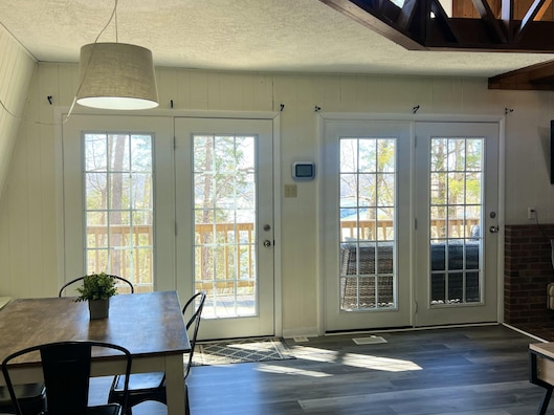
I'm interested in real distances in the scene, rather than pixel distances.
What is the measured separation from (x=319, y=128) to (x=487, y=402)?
100 inches

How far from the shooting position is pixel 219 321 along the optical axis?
162 inches

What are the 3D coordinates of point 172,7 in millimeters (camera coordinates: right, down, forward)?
(-616, -1173, 2658)

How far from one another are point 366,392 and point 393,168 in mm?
2138

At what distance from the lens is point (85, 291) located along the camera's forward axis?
2296mm

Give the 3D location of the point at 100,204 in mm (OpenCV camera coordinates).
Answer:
(-1511, -23, 3858)

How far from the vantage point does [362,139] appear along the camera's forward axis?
171 inches

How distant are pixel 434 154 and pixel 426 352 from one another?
186 centimetres

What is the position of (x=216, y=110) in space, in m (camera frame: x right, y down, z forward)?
(-0.54, -0.86, 4.03)

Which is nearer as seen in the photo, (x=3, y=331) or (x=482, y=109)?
(x=3, y=331)

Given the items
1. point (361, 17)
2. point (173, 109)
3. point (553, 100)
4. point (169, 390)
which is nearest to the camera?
point (169, 390)

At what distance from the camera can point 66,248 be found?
3.81m

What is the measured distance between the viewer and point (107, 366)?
185cm

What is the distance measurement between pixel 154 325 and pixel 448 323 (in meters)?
3.30

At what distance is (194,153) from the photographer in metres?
4.04

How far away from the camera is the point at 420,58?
12.4 feet

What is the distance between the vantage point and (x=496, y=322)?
15.3 ft

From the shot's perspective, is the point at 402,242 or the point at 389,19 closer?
the point at 389,19

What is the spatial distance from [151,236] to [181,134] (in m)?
0.93

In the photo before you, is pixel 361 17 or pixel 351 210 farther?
pixel 351 210

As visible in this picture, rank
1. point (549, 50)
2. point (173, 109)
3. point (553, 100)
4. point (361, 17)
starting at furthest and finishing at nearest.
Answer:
point (553, 100), point (173, 109), point (549, 50), point (361, 17)

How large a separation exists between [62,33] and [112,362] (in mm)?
2312

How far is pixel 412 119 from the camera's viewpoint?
440 cm
